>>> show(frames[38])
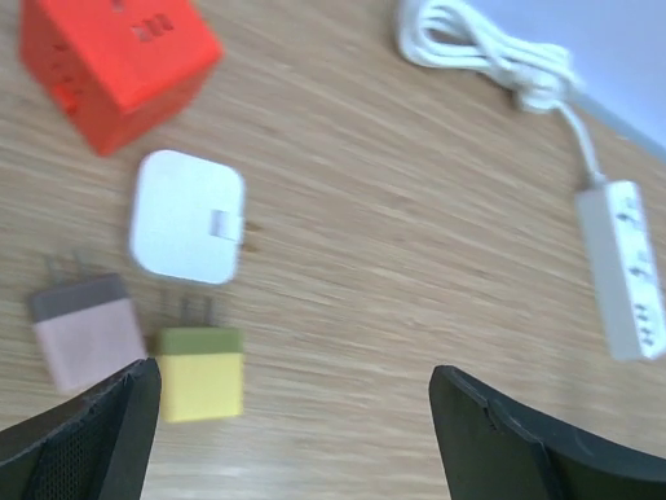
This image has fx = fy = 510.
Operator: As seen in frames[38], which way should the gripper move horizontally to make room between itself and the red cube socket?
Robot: Right.
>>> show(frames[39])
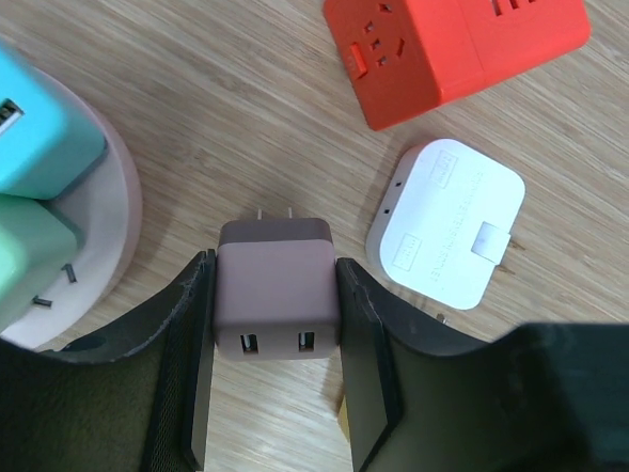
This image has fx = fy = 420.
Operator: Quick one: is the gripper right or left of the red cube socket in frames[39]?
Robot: Left.
